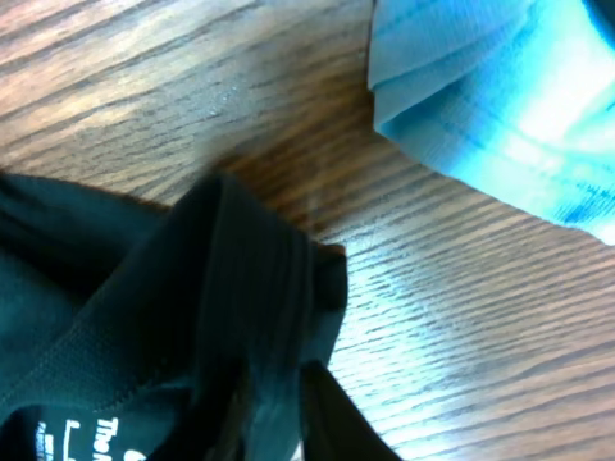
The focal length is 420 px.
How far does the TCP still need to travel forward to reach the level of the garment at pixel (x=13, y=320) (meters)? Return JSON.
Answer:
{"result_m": 0.026}
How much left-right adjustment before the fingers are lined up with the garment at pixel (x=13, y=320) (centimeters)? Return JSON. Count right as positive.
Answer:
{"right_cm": -7.6}
